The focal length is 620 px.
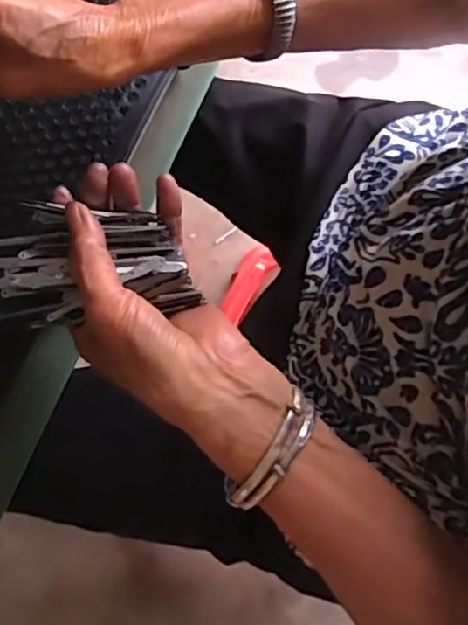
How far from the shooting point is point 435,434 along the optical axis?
0.39 meters

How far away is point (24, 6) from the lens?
0.896 feet

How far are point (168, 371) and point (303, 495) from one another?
0.08m

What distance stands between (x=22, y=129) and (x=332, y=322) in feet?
0.81

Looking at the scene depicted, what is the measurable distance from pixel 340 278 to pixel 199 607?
73.1 centimetres

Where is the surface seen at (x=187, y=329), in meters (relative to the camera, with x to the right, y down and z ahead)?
(-0.026, 0.006, 0.322)

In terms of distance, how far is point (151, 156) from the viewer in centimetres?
44.0

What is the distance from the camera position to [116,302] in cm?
30.2

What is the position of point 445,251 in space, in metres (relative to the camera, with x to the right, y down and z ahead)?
(0.125, -0.042, 0.395)

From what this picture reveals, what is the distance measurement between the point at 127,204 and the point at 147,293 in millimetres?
59

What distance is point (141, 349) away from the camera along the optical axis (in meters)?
0.30

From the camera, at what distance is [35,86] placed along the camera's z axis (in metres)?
0.29

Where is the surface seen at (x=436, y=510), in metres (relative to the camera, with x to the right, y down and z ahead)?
(0.108, 0.104, 0.397)

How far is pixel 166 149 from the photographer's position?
0.45m

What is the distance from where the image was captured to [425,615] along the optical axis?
310 millimetres

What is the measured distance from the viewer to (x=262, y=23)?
0.34 metres
